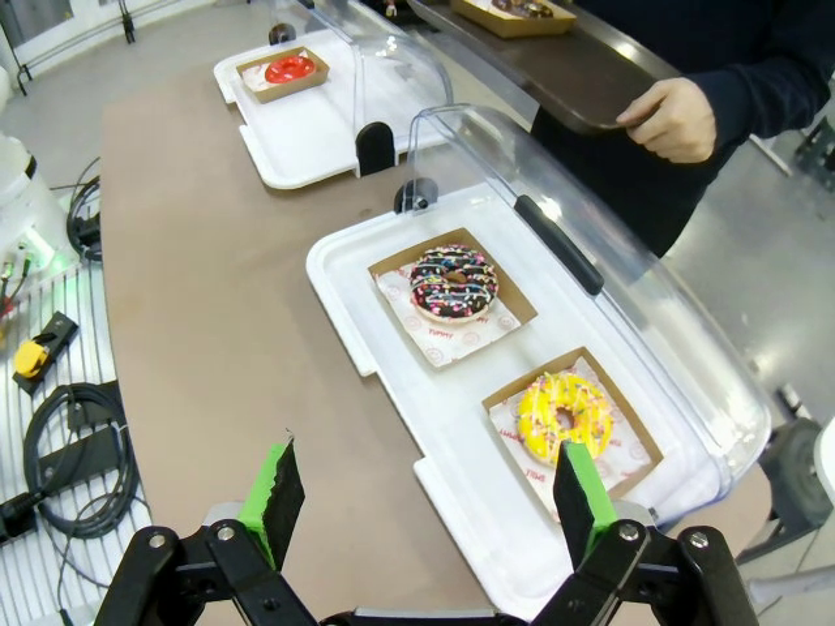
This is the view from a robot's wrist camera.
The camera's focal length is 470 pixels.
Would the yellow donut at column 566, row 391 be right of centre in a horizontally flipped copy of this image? no
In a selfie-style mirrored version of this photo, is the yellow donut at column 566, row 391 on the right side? no
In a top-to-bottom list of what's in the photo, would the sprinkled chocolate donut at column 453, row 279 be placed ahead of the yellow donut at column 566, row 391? yes
